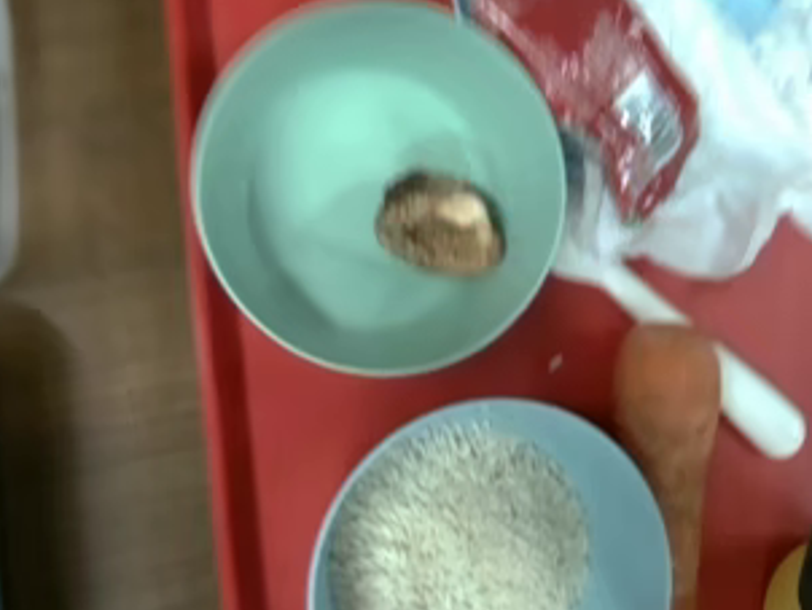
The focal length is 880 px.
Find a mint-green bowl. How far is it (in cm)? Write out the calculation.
Pixel: (369, 95)
Endpoints: (244, 51), (512, 318)
Apparent size = sqrt((512 - 244)^2 + (318 - 51)^2) = 378 px
True size: about 12.2 cm
Depth = focal length * true size / apparent size = 880 * 12.2 / 378 = 28.4 cm
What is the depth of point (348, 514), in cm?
30.3
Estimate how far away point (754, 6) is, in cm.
35.5
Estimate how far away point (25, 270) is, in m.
0.302
